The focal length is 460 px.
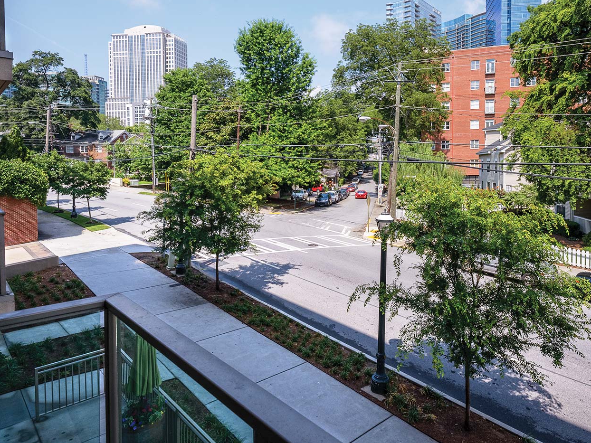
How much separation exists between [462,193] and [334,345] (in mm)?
5291

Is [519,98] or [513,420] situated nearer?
[513,420]

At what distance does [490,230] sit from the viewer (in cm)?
672

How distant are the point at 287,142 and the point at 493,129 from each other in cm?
1863

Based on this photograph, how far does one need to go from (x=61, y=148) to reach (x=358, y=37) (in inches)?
1914

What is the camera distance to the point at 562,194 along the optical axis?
65.3 ft

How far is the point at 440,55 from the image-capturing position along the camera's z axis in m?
47.5

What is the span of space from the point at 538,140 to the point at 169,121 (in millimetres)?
38328

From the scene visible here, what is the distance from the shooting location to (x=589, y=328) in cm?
1218

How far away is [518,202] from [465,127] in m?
35.6

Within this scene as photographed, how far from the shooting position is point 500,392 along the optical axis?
8903 mm

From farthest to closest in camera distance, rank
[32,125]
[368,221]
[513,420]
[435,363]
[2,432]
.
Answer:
1. [32,125]
2. [368,221]
3. [513,420]
4. [435,363]
5. [2,432]

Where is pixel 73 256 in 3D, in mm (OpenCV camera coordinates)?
(-8642, 1347, 19122)

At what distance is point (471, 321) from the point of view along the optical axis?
683 centimetres

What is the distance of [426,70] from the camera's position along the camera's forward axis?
143 feet

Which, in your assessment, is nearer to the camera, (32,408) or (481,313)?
(32,408)

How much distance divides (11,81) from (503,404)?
9837mm

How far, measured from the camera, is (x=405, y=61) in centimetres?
4590

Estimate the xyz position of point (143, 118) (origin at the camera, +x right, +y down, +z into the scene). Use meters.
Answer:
(-15.04, -10.39, 47.96)

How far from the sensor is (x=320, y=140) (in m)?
35.8

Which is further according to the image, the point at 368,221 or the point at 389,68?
the point at 389,68

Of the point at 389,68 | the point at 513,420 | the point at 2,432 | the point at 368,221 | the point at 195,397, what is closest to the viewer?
the point at 195,397

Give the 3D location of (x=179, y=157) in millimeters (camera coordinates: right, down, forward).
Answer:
(-10993, -6181, 45812)
